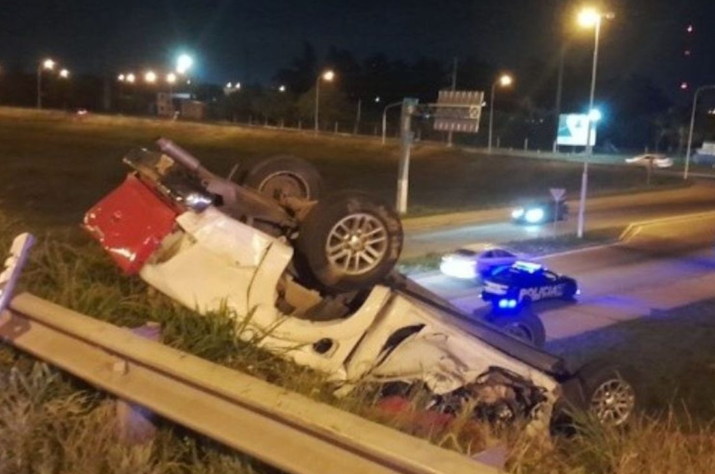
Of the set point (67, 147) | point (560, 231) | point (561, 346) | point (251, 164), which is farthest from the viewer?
point (67, 147)

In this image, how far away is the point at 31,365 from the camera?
206 inches

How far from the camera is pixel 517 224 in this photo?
45.9 m

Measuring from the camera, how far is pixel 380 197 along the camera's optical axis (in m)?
5.69

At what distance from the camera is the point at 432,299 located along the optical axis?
5.81 metres

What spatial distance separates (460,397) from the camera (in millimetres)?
5294

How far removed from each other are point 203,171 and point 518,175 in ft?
216

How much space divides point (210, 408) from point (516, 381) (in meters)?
2.27

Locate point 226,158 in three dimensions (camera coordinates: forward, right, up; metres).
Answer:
(70.73, -9.21, 5.52)

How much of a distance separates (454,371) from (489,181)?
61.7 meters

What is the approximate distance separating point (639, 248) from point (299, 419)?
38.2 metres

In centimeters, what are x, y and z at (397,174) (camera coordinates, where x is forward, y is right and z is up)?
(6789, 274, 427)

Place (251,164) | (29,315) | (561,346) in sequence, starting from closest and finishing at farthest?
(29,315) → (251,164) → (561,346)

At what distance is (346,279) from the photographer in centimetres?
542

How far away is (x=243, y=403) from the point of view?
3763mm

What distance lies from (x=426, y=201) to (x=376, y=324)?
4838cm

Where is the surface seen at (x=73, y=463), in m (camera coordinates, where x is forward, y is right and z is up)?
(4.24, -1.20, -0.96)

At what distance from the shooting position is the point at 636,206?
5582 centimetres

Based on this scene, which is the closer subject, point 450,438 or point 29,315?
point 450,438

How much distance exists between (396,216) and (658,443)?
188 centimetres

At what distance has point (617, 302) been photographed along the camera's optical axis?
2839cm

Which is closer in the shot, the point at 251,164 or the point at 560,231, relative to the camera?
the point at 251,164
